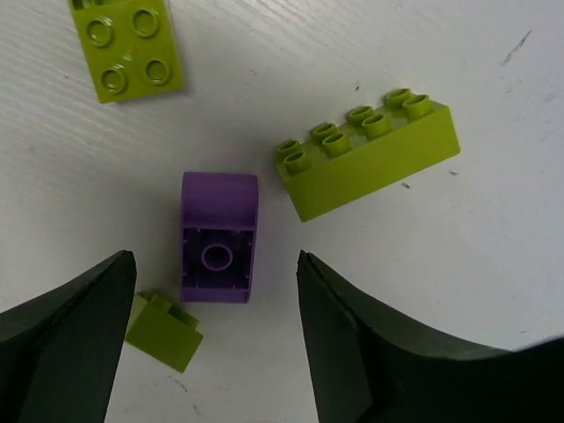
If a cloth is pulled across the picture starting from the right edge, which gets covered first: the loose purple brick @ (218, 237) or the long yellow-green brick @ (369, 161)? The long yellow-green brick.
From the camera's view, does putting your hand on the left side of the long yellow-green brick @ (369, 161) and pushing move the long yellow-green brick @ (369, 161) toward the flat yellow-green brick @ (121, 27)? No.
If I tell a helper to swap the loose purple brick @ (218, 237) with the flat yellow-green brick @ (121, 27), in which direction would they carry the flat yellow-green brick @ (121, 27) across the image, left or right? Right.
